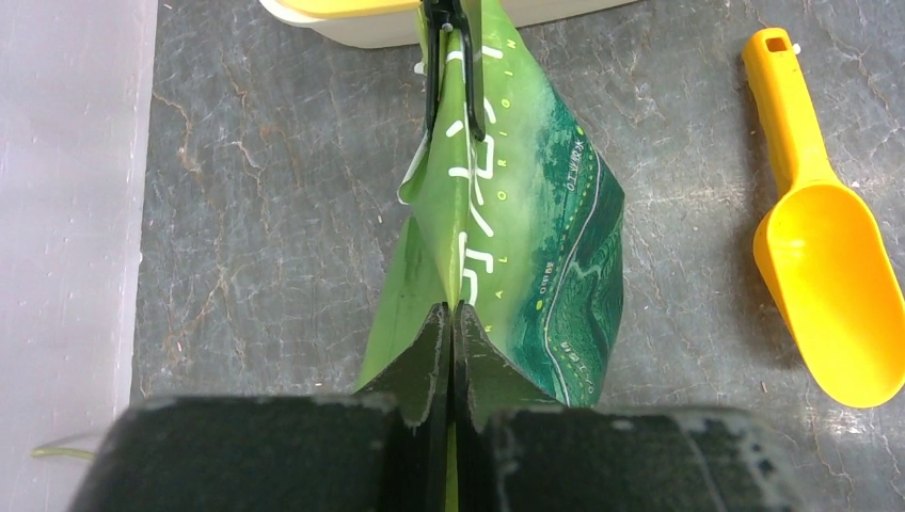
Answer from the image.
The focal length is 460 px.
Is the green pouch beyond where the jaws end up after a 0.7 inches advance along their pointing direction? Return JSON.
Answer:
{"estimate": true}
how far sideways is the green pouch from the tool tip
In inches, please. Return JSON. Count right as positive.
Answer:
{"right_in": 0.9}
